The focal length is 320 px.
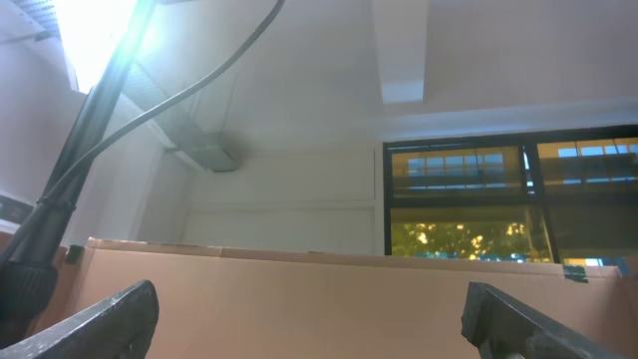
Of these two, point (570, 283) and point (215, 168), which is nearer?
point (570, 283)

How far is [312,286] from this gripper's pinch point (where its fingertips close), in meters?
0.91

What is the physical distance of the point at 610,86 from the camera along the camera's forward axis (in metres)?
2.28

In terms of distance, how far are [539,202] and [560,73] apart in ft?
3.24

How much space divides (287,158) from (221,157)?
2.033ft

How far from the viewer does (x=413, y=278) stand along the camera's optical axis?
92.1 centimetres

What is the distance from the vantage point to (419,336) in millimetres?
847

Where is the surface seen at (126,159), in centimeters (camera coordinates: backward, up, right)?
(-278.6, 17.2, -164.5)

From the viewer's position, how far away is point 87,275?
107.5 centimetres

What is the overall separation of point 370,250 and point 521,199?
1.34 meters

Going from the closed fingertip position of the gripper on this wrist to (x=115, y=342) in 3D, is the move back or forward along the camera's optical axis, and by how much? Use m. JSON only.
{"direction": "back", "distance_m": 0.020}

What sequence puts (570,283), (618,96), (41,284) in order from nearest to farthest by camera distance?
(41,284) < (570,283) < (618,96)

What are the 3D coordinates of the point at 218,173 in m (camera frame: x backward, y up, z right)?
(-3.213, 0.059, -0.963)

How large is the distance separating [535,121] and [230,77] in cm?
247.6

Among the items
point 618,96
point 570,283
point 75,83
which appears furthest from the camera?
point 618,96

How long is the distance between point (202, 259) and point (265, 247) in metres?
1.78

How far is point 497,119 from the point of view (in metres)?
2.64

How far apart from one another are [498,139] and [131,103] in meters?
3.14

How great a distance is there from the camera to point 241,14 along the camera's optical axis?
2080 millimetres

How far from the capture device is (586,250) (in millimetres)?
2350

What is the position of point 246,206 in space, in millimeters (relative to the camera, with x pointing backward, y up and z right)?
(-2997, -259, -639)

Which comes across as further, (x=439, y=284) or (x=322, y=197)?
(x=322, y=197)

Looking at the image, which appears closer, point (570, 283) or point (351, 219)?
point (570, 283)

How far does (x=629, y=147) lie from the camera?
259.1 centimetres

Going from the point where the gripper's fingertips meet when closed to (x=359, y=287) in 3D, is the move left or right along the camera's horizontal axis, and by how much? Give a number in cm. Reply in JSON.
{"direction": "right", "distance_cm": 12.7}

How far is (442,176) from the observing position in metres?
2.91

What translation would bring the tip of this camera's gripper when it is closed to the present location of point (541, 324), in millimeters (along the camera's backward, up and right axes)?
(28, 4, 48)
